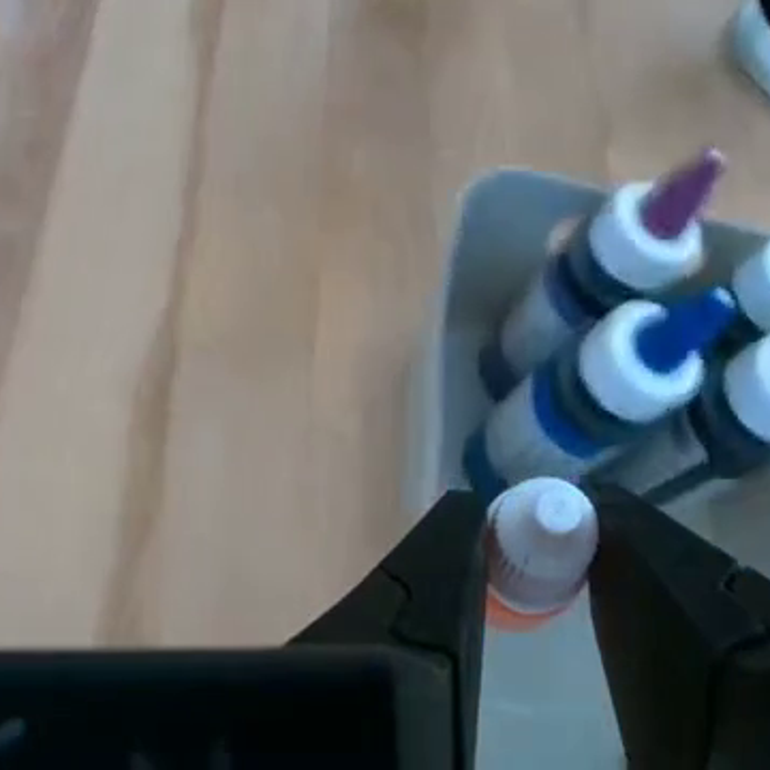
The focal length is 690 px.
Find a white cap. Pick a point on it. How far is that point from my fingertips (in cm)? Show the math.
Where the fingertips would meet: at (535, 506), depth ≈ 10.9 cm
White cap: at (542, 520), depth ≈ 9.1 cm
Forward = object depth - fingertip depth = 9.1 - 10.9 = -1.8 cm
Right of the fingertips ≈ -0.1 cm
Down from the fingertips ≈ -0.1 cm
Total distance = √(forward² + right² + down²) = √((-1.8)² + (-0.1)² + (-0.1)²) = 1.8 cm
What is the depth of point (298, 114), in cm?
30.3
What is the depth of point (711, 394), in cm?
19.3
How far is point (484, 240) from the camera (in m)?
0.22
